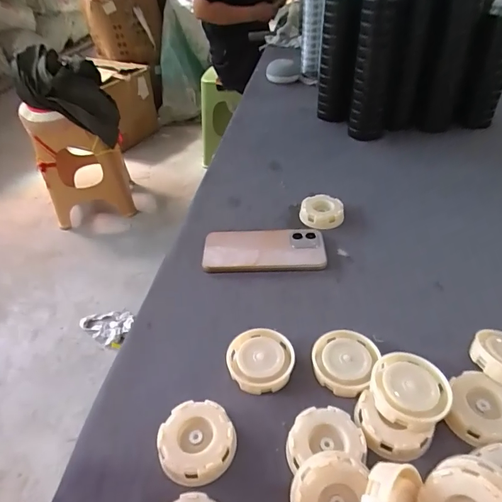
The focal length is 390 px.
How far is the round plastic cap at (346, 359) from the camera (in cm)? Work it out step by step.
Edges: (311, 356), (380, 356)
True size ≈ 7.1 cm
Apparent size = 380 − 311 = 69 px
Depth = focal length × true size / apparent size = 390 × 7.1 / 69 = 40.1 cm
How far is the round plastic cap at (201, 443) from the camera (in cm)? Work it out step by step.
Edges: (192, 400), (192, 487)
True size ≈ 7.6 cm
Apparent size = 487 − 400 = 87 px
Depth = focal length × true size / apparent size = 390 × 7.6 / 87 = 34.1 cm
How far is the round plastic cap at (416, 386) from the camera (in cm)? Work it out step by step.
Edges: (370, 390), (451, 390)
True size ≈ 7.3 cm
Apparent size = 451 − 370 = 81 px
Depth = focal length × true size / apparent size = 390 × 7.3 / 81 = 35.1 cm
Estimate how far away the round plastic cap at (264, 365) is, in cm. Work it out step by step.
Edges: (226, 361), (295, 361)
True size ≈ 7.2 cm
Apparent size = 295 − 226 = 69 px
Depth = focal length × true size / apparent size = 390 × 7.2 / 69 = 40.7 cm
